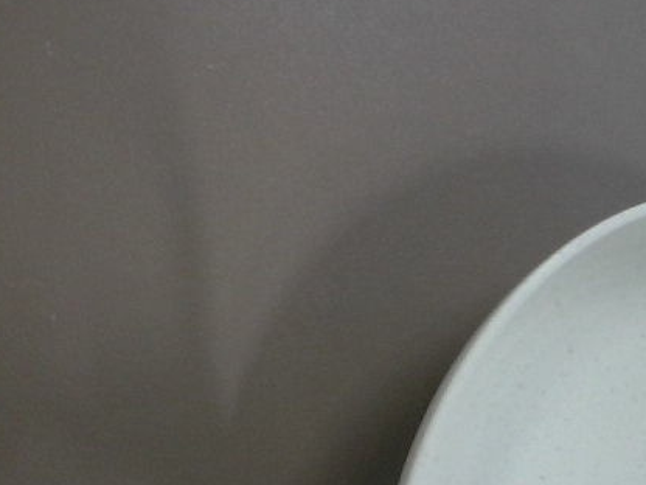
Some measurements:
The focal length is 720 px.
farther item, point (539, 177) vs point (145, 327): Point (539, 177).
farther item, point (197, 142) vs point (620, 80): Point (620, 80).
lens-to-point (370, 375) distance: 7.4 in.
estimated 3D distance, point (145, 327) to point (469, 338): 3.4 in.
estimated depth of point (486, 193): 8.0 in.
